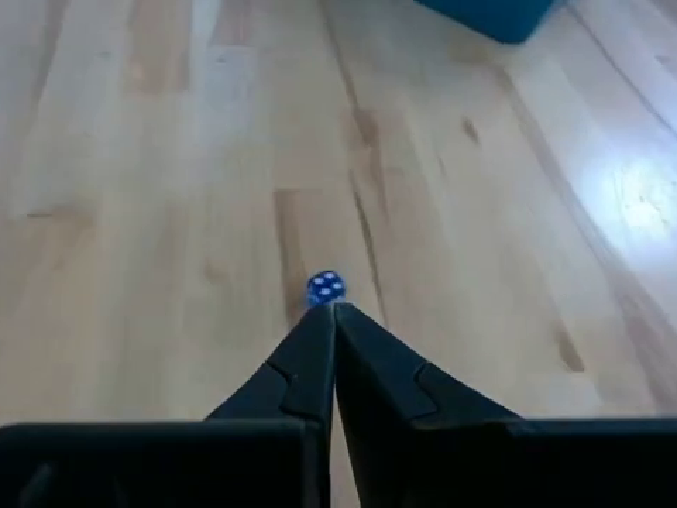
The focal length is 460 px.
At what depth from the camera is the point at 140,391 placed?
177 mm

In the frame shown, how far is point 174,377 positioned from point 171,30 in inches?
9.62

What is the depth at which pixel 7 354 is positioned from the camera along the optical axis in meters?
0.175

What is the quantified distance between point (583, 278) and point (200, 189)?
20.2 cm

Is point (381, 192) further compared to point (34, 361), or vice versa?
point (381, 192)

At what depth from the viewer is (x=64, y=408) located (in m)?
0.168

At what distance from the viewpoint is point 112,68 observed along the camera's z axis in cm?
27.7

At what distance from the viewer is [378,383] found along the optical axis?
0.236 ft

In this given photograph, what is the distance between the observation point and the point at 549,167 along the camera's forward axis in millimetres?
288

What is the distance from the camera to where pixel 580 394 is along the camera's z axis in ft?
0.686

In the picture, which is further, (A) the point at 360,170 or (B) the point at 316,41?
(B) the point at 316,41

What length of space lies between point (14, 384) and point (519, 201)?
0.859 feet

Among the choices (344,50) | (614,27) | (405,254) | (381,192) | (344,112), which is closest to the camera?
(405,254)

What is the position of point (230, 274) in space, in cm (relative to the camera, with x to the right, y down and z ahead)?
(-5.1, 1.0, 21.2)

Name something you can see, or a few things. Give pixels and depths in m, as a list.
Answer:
- blue die (326, 288): 0.213 m

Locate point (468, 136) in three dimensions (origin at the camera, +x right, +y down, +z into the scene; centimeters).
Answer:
(8.0, -7.3, 29.3)

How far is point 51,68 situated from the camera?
26.8cm

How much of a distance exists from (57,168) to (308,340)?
0.211 m
